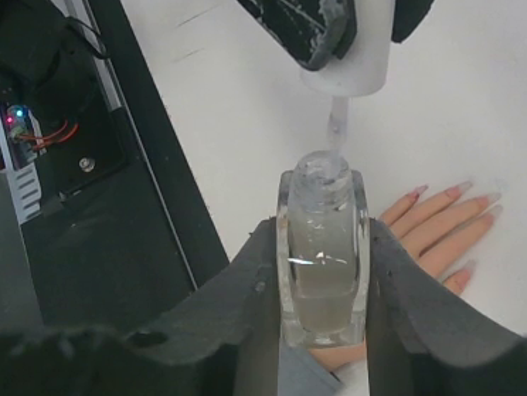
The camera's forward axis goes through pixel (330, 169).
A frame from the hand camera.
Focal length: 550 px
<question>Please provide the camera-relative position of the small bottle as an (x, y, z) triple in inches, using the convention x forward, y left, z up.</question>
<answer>(4.5, 0.1, -0.4)</answer>
